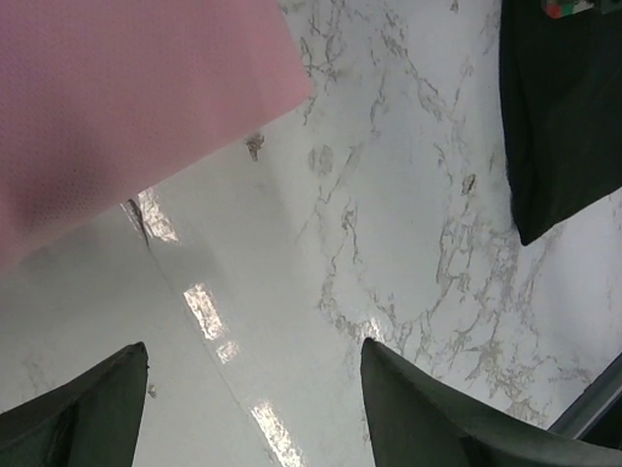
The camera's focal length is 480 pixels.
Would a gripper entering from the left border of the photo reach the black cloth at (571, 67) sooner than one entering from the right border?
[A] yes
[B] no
B
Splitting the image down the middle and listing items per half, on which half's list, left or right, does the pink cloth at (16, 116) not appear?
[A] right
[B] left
A
